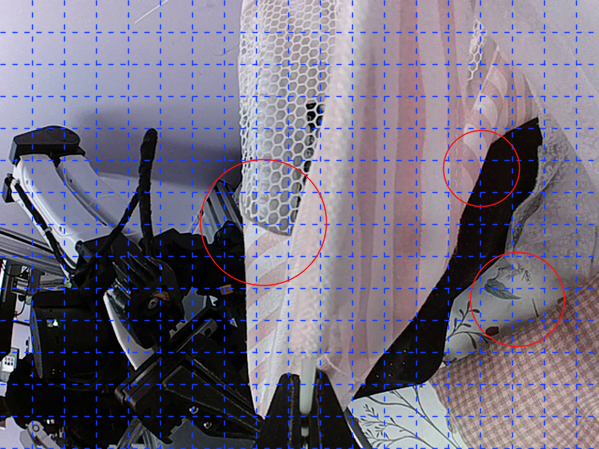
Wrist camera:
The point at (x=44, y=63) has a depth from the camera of 33.6 centimeters.
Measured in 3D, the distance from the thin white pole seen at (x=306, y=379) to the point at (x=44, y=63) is 55.3 centimeters.
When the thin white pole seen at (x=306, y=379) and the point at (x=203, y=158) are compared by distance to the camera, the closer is the thin white pole seen at (x=306, y=379).
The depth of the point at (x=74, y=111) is 40.9 centimeters.
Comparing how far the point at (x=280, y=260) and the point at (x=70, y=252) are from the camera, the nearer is the point at (x=280, y=260).
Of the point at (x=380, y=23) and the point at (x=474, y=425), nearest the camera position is the point at (x=380, y=23).
